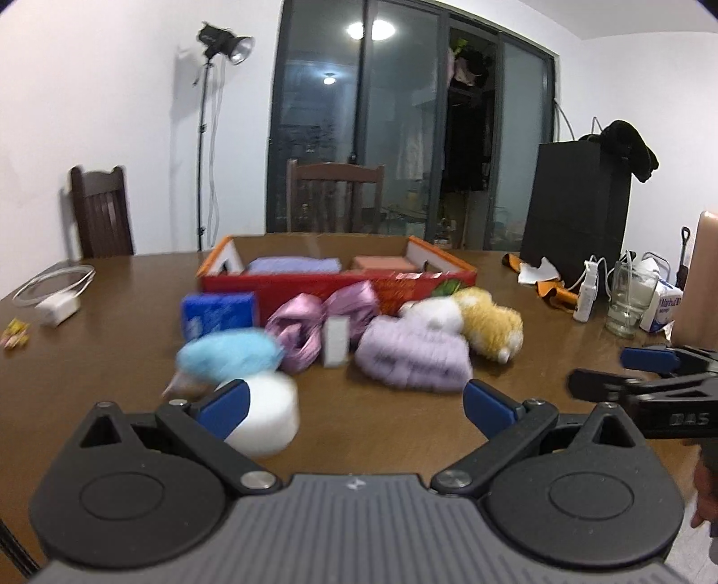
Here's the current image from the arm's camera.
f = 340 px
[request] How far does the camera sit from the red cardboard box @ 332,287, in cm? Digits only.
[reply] 35.3
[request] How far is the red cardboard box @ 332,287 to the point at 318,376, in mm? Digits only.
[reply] 100
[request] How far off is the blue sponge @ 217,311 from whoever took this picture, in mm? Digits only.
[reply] 300
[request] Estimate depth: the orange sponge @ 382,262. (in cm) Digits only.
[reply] 55.7
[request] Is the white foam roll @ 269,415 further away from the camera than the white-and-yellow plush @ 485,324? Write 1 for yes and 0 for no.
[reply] 0
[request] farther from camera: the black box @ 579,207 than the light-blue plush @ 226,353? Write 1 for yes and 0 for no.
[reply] 1
